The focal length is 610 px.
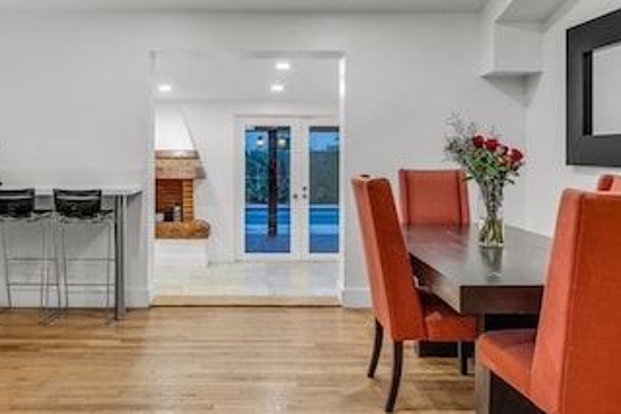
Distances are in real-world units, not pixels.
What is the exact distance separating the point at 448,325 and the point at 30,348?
2581 mm

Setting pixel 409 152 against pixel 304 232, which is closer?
pixel 409 152

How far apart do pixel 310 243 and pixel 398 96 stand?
316 centimetres

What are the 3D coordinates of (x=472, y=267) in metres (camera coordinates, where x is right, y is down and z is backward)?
(0.66, 0.24, -2.64)

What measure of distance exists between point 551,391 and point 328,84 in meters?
5.17

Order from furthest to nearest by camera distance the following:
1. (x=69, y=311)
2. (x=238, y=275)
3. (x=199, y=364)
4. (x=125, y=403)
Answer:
(x=238, y=275) > (x=69, y=311) > (x=199, y=364) > (x=125, y=403)

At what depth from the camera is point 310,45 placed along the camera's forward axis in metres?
4.96

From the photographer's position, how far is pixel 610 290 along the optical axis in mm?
2018

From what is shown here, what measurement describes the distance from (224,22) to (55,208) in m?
2.00

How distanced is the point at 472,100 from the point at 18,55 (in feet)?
12.3

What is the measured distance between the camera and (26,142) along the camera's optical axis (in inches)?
190

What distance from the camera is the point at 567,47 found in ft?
14.6

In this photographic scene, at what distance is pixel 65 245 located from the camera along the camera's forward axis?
192 inches

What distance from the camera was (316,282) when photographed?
6326 millimetres

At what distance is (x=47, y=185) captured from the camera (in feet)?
15.9

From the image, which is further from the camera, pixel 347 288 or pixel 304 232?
pixel 304 232

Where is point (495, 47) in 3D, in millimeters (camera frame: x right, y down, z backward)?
(1401, -1235, -4757)

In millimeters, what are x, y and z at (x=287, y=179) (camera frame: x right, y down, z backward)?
(-313, -360, -7716)

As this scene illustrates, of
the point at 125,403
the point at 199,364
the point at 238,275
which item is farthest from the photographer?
the point at 238,275

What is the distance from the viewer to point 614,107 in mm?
3960

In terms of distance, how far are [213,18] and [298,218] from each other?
3.38 meters

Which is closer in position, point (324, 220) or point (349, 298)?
point (349, 298)

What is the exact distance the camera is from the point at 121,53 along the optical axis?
4.83 m
